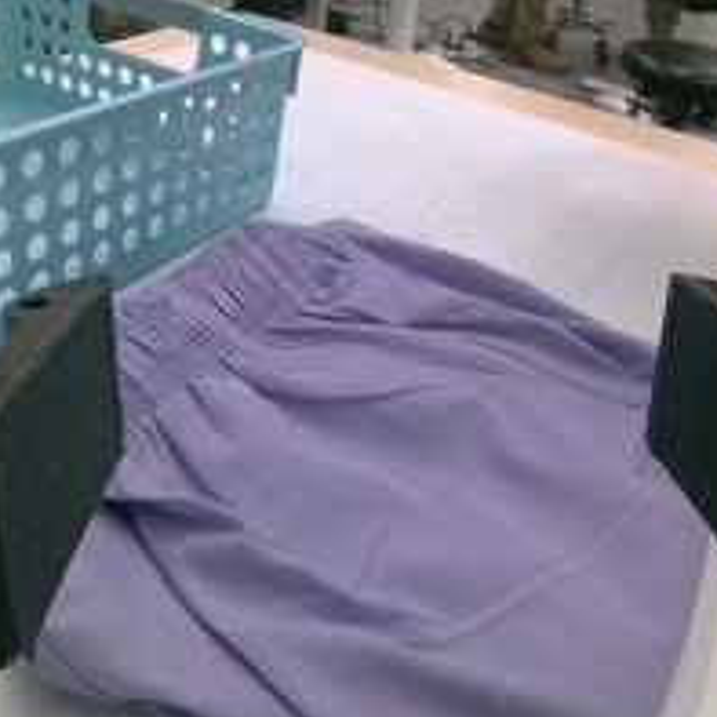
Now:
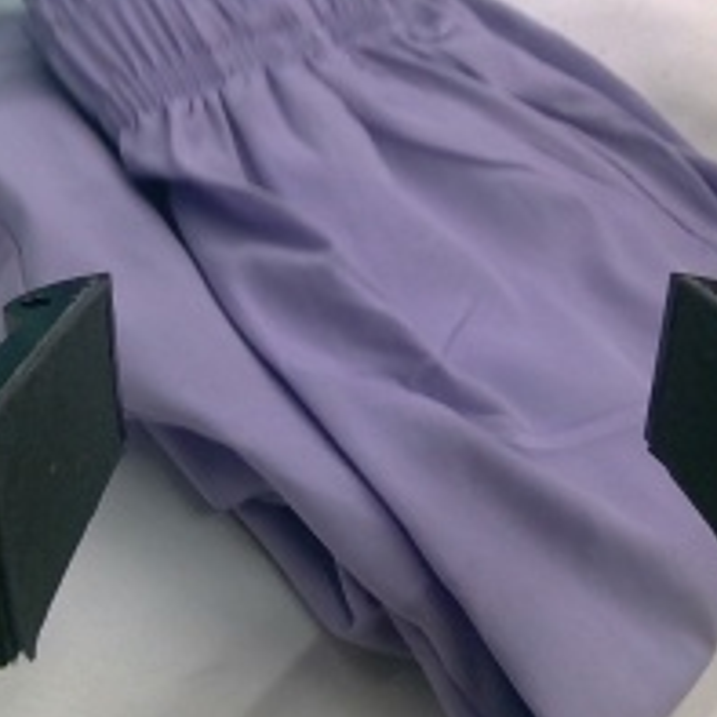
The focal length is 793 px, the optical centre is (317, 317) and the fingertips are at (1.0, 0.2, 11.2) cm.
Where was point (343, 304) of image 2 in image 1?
[262, 567]
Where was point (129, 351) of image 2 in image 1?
[105, 651]
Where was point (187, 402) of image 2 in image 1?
[150, 681]
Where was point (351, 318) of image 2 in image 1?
[270, 576]
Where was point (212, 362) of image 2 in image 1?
[167, 642]
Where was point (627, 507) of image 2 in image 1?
[525, 672]
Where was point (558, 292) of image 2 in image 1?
[466, 486]
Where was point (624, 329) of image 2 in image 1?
[526, 502]
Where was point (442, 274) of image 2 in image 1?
[355, 508]
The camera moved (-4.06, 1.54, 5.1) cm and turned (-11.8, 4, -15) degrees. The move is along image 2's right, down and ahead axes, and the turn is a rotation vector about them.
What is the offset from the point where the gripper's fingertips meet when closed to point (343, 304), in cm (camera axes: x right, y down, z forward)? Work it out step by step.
Same point in image 1: (262, 567)
Lens distortion: small
Without the rotation = (262, 567) rotated by (11.8, -4, 15) degrees = (169, 371)
Shift in x = 169 - 343 = -174 px
Pixels from centre = 169 - 317 = -148 px
Depth = (focal length × move right - pixels from centre × move ahead) / shift = (793 × (-4.06) - (-148) × 5.1) / (-174) = (-3219.58 - (-754.8)) / (-174) = -2464.78 / (-174) = 14.2 cm
Right of the camera = (x - centre x) × depth / focal length = (343 - 317) × 14.2 / 793 = 0.5 cm
Down from the camera = (y - centre y) × depth / focal length = (304 - 317) × 14.2 / 793 = -0.2 cm
From the fingertips = (right, down, depth) - fingertips = (0.5, -0.2, 14.2) - (1.0, 0.2, 11.2) = (-0.5, -0.4, 3.0) cm
Between the fingers? no
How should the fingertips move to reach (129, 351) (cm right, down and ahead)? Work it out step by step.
Same point in image 1: (105, 651)
Lens distortion: small
Without the rotation = (105, 651) rotated by (11.8, -4, 15) degrees = (2, 409)
Shift in x = 2 - 129 = -127 px
Pixels from centre = 2 - 317 = -315 px
Depth = (focal length × move right - pixels from centre × move ahead) / shift = (793 × (-4.06) - (-315) × 5.1) / (-127) = (-3219.58 - (-1606.5)) / (-127) = -1613.08 / (-127) = 12.7 cm
Right of the camera = (x - centre x) × depth / focal length = (129 - 317) × 12.7 / 793 = -3.0 cm
Down from the camera = (y - centre y) × depth / focal length = (351 - 317) × 12.7 / 793 = 0.5 cm
From the fingertips = (right, down, depth) - fingertips = (-3.0, 0.5, 12.7) - (1.0, 0.2, 11.2) = (-4.0, 0.3, 1.5) cm
Between the fingers? maybe
